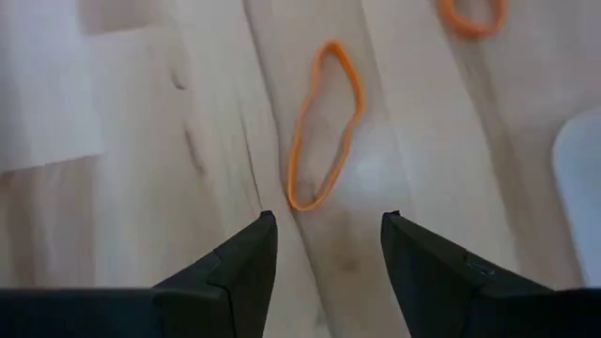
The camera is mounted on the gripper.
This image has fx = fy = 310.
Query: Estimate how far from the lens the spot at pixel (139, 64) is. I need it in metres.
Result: Depth: 0.138 metres.
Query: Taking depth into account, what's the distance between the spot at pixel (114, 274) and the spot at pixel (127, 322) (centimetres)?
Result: I get 11.5 centimetres.
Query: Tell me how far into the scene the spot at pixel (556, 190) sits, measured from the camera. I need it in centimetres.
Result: Maybe 14.6 centimetres.
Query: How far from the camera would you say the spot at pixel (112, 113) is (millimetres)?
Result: Approximately 135 millimetres.
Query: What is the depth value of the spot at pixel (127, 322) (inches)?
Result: It's 1.4 inches away.
